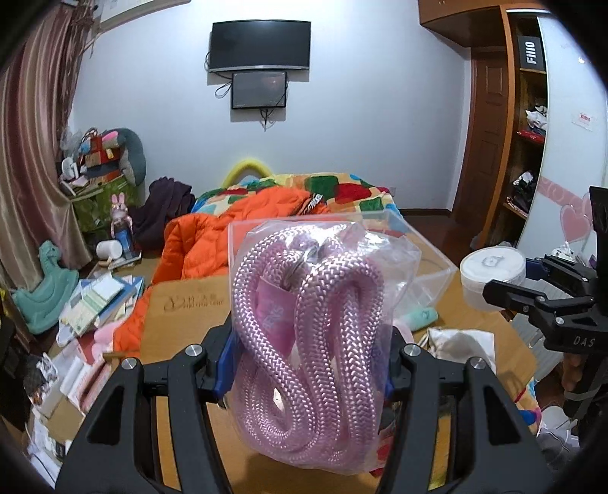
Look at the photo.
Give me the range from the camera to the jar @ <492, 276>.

~13.4 cm.

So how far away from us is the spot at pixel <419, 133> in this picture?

~183.9 cm.

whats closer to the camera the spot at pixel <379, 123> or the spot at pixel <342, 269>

The spot at pixel <342, 269>.

